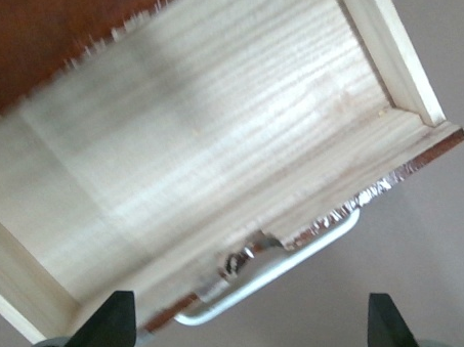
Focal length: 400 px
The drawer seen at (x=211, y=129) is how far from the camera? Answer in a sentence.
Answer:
The drawer seen at (x=211, y=129) appears at a camera distance of 301 millimeters.
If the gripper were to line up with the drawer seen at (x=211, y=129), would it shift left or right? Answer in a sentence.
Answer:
Compared with the jaws, the drawer seen at (x=211, y=129) is off to the left.
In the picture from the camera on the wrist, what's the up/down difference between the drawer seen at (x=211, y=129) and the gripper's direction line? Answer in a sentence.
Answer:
In the wrist view, the vertical jog that puts the tool tip in line with the drawer seen at (x=211, y=129) is 76 millimeters up.
